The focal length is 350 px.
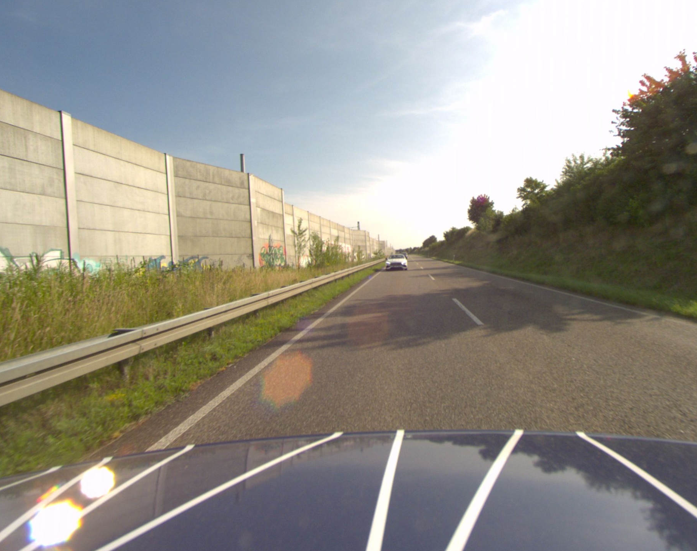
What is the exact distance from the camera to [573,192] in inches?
893

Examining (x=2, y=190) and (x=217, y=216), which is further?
(x=217, y=216)

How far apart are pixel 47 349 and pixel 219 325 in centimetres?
253

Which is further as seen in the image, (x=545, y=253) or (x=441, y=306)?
(x=545, y=253)

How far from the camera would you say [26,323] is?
7.05 meters

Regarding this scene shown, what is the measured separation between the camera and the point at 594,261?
625 inches

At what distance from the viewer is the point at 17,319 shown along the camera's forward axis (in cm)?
657

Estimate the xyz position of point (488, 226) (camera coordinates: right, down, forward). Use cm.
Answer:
(2334, -808, 5449)

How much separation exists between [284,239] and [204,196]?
822 centimetres

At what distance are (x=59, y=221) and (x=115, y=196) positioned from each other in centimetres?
257

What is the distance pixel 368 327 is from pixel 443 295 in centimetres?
572

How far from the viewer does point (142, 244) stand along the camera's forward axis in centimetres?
1692

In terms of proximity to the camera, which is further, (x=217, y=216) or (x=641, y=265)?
(x=217, y=216)

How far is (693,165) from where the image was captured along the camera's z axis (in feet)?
40.7

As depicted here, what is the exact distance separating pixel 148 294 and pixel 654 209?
20.0 metres

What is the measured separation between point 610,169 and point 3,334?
2844 centimetres

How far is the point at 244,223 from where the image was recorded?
22.3 meters

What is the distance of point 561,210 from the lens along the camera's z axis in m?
23.2

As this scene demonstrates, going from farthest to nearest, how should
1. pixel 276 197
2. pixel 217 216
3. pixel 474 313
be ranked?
pixel 276 197 → pixel 217 216 → pixel 474 313

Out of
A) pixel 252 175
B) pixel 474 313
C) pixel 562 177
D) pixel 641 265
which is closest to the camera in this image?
pixel 474 313

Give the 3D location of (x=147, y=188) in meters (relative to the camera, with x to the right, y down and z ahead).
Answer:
(-8.85, -3.99, 17.29)

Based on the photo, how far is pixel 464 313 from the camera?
9079 mm

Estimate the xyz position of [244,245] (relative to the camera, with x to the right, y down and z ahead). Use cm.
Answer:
(-598, -185, 2233)
